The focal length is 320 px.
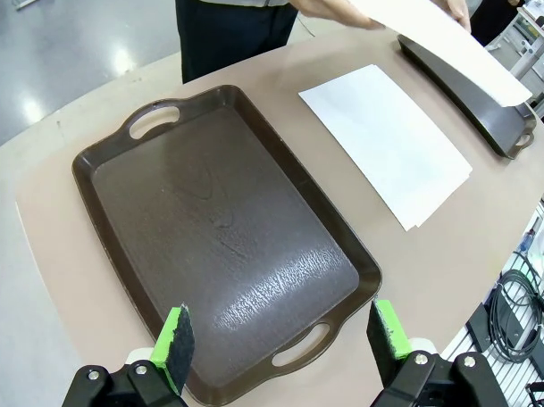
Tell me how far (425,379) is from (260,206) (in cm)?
37.6

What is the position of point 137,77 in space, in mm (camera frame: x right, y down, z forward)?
(-756, -715, 1616)

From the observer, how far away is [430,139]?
0.563 metres

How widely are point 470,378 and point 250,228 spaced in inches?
14.53

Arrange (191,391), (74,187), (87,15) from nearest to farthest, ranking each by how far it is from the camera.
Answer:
(191,391)
(74,187)
(87,15)

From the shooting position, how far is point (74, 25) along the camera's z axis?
1760mm

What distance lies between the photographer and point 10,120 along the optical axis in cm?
140.0

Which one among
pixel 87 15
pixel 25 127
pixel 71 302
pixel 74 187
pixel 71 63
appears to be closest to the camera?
pixel 71 302

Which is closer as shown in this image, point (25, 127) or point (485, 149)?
point (485, 149)

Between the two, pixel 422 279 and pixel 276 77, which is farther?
pixel 276 77

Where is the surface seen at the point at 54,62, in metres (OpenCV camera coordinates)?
(-1.398, -0.916, 1.602)

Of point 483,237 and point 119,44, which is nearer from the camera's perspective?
point 483,237

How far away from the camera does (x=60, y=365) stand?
1.027 meters

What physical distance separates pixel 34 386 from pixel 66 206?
1.210 m

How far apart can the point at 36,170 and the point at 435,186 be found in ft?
2.203

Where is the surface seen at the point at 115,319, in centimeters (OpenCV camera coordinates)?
(-20.0, 14.7, 36.1)

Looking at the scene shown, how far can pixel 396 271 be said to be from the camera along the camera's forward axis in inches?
17.53

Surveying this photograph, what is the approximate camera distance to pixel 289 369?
13.37 inches

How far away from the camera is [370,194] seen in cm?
49.0

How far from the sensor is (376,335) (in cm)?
11.7

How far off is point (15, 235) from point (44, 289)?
32.5 centimetres

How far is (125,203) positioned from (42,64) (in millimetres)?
1966

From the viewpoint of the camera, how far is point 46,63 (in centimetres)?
159.3
